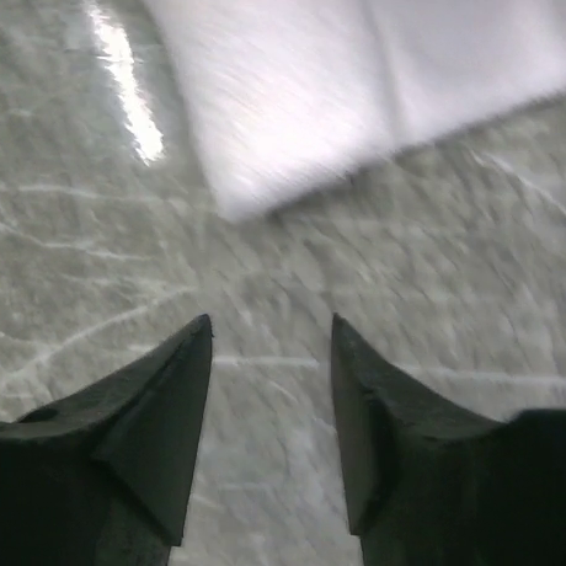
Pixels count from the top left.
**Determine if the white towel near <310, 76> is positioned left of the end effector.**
No.

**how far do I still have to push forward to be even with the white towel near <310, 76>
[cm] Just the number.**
7.1

